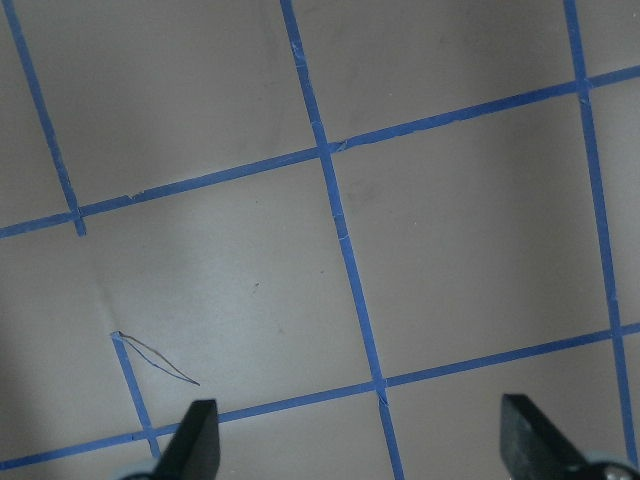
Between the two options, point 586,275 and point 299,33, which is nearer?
point 299,33

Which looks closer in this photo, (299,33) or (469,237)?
(299,33)

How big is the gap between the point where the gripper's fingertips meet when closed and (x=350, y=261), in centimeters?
29.4

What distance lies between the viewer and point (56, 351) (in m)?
0.48

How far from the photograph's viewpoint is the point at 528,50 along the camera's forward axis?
0.41 meters

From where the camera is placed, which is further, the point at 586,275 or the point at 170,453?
the point at 586,275

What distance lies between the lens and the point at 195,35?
1.366 feet

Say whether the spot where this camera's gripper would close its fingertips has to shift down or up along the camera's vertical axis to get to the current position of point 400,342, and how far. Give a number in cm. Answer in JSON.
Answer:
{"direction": "down", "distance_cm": 4.5}

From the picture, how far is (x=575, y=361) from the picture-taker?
1.520ft

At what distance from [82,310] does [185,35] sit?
0.936 feet

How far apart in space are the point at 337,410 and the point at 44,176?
369 millimetres

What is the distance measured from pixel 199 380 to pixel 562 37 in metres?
0.47

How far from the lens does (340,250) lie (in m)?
0.45

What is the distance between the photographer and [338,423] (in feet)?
1.58

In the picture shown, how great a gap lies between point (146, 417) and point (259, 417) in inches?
4.68

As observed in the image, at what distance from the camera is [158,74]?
423 mm

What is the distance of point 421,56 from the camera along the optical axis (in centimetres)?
41.5

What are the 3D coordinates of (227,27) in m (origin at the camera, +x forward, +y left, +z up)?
(0.414, 0.084, 0.190)

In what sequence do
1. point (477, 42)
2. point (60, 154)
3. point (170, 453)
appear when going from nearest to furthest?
1. point (170, 453)
2. point (477, 42)
3. point (60, 154)

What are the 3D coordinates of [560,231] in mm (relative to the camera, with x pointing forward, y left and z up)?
(440, -226, 8)

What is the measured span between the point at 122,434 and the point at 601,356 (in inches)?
19.63

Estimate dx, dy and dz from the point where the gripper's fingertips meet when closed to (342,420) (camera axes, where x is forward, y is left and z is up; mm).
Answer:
(322, -9, -129)

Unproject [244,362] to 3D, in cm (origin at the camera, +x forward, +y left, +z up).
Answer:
(47.3, 7.9, -12.5)

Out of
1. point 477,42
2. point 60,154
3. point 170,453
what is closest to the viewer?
point 170,453

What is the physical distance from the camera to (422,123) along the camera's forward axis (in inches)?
16.74

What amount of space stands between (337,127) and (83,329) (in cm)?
32.4

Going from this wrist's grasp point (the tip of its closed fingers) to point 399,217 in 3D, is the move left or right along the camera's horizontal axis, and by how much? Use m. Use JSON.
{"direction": "right", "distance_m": 0.062}
